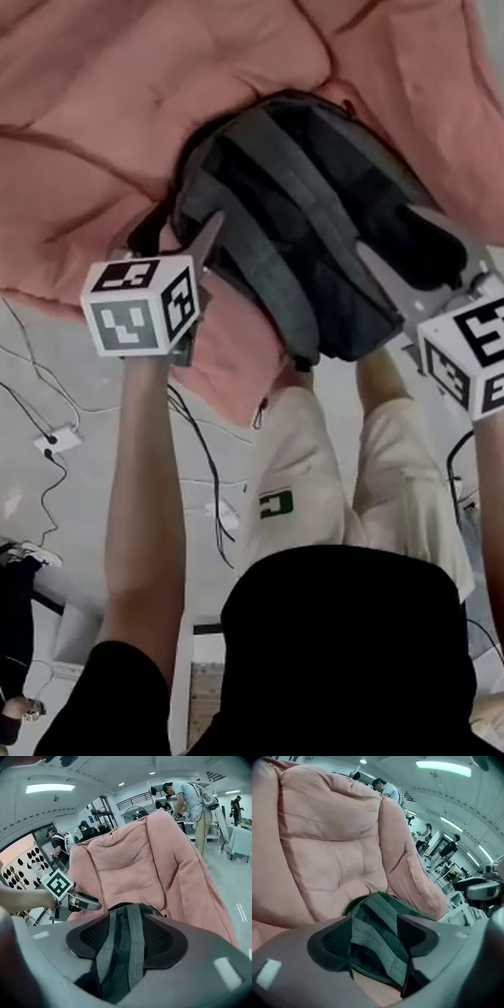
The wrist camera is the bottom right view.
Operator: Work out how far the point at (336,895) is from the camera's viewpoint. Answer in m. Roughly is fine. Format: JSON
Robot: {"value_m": 0.21}
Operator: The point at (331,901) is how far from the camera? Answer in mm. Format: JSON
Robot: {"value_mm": 185}
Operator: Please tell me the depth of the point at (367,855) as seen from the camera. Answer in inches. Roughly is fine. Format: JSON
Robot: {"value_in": 11}
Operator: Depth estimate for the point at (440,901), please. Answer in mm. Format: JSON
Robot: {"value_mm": 309}
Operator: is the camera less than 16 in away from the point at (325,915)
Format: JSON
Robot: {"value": true}
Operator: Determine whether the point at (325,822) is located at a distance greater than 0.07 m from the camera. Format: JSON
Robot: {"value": true}
